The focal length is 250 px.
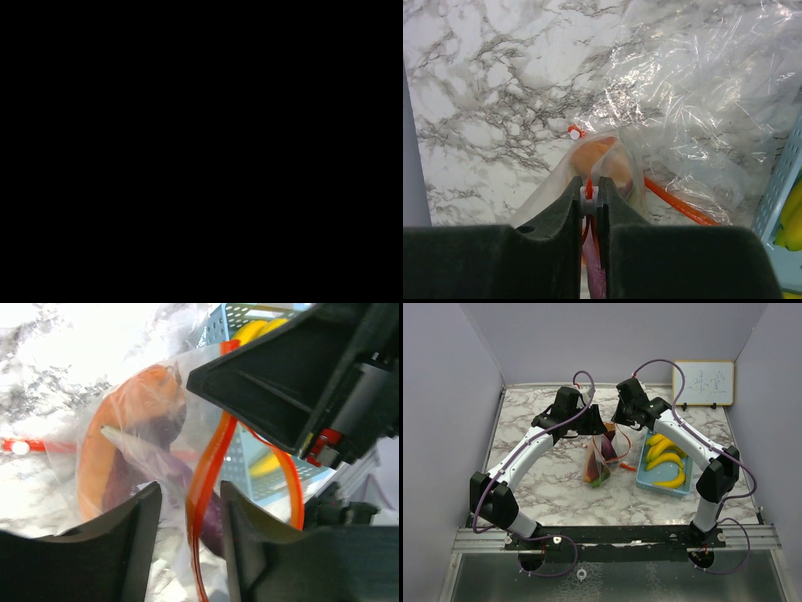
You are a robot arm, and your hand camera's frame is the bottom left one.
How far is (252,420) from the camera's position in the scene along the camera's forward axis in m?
0.135

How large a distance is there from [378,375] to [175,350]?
1.074 ft

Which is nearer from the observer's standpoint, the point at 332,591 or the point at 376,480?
the point at 332,591

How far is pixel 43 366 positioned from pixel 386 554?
13.69 inches

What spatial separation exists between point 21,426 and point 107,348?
0.141 m

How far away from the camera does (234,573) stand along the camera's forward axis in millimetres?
83

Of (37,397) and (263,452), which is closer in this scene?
(37,397)

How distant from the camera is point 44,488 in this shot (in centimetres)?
28.9

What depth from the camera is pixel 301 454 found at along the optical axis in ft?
0.387

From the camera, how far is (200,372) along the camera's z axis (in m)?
0.147

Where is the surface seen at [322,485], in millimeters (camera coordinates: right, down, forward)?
(291, 72, 586)

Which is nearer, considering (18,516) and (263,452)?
(18,516)

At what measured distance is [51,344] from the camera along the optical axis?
286 mm

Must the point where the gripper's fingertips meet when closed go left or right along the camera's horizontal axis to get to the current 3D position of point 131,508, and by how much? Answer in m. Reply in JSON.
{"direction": "left", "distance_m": 0.021}

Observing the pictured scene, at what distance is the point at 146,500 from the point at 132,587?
39 millimetres

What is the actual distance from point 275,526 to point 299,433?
64 millimetres

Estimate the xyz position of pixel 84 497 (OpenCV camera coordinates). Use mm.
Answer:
(-108, 39, 224)

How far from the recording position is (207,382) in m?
0.148

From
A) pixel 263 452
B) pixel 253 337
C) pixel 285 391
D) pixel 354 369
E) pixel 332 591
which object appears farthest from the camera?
pixel 263 452

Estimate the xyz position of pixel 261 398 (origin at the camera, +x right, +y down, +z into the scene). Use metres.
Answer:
(0.032, -0.031, 0.133)

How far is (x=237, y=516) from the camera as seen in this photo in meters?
0.091

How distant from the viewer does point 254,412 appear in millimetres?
138

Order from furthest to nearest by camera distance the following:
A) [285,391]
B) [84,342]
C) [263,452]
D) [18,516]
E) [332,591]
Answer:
[263,452], [84,342], [18,516], [285,391], [332,591]

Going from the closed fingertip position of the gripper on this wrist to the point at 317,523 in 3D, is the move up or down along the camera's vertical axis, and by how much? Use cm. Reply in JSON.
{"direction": "down", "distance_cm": 13.5}

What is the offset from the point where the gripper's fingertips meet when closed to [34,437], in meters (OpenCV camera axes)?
(-0.187, -0.040, 0.133)

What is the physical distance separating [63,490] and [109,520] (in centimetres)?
25.6

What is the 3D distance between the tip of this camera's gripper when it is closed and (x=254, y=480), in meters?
0.310
